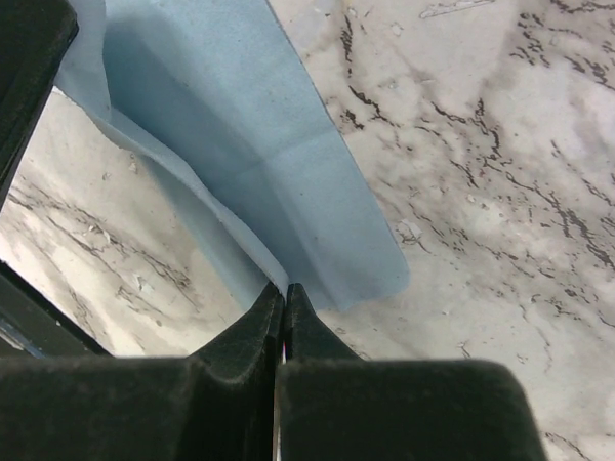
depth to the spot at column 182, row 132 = 14 centimetres
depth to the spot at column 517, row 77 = 9 centimetres
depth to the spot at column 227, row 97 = 13 centimetres
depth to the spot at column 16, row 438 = 3 centimetres
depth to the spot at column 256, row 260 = 15 centimetres
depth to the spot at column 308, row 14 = 11 centimetres
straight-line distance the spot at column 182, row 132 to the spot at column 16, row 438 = 12 centimetres
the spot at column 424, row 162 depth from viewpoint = 11 centimetres
